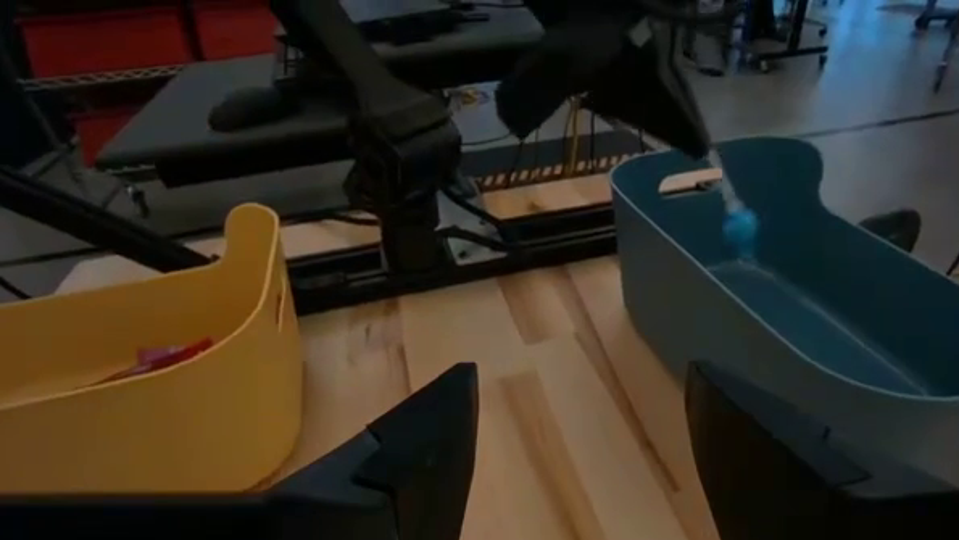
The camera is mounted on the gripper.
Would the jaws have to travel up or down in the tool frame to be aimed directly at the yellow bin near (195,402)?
down
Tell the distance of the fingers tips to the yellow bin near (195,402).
about 23.0 cm
